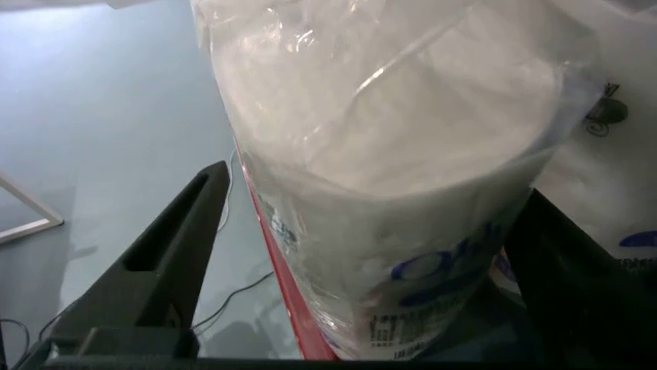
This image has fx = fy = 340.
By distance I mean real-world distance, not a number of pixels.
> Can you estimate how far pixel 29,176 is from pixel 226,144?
0.9 meters
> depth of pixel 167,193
1.4 meters
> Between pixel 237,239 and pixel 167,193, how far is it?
0.4 meters
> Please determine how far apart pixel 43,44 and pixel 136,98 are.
0.9 meters
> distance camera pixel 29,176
1.5 meters
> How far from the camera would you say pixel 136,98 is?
1.7 meters
